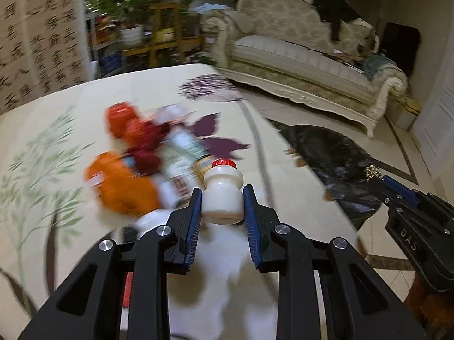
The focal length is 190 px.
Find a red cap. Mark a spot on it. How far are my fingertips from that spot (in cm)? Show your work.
Where the fingertips would meet: at (221, 196), depth ≈ 13.1 cm
Red cap: at (224, 162), depth ≈ 12.7 cm
Forward = object depth − fingertip depth = 12.7 − 13.1 = -0.4 cm
Right of the fingertips ≈ 0.2 cm
Down from the fingertips ≈ -2.4 cm
Total distance = √(forward² + right² + down²) = √((-0.4)² + 0.2² + (-2.4)²) = 2.4 cm
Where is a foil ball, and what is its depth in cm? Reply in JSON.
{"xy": [373, 171], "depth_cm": 16.2}
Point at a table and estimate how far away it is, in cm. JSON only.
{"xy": [62, 110], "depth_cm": 27.6}
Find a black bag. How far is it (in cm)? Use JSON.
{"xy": [337, 161], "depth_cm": 43.5}
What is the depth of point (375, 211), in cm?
24.9
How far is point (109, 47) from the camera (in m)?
1.102
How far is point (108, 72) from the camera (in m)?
1.188
